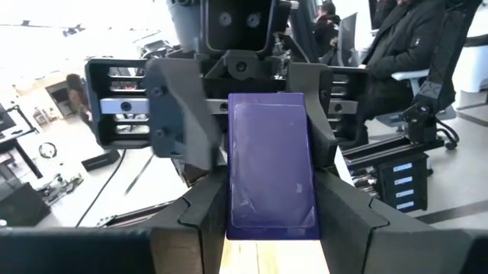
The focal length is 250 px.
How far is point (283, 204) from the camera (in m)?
0.09
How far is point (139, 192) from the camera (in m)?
2.70
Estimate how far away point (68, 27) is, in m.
3.69
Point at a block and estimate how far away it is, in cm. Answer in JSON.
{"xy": [272, 167], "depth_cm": 9.8}
